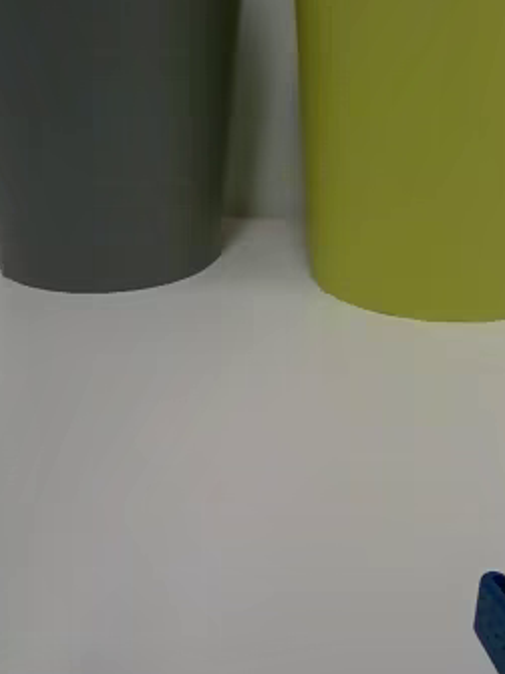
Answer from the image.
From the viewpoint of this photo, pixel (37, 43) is 42.4 centimetres away.
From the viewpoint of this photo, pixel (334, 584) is 26.2 centimetres away.
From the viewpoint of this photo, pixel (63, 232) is 48.0 centimetres away.
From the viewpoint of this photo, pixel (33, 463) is 32.3 centimetres away.
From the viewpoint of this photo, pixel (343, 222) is 46.5 centimetres away.
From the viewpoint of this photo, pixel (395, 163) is 42.7 centimetres away.
